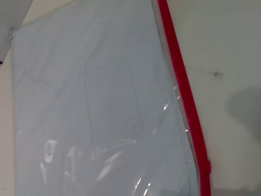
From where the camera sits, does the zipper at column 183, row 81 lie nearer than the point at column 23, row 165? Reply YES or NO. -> YES
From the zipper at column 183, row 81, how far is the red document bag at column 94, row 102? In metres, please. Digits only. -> 0.105
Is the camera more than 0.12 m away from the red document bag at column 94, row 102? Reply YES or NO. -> YES
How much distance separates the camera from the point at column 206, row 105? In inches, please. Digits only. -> 9.4
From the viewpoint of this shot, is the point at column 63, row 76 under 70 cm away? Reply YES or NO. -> YES
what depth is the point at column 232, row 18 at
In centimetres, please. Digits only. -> 25.0
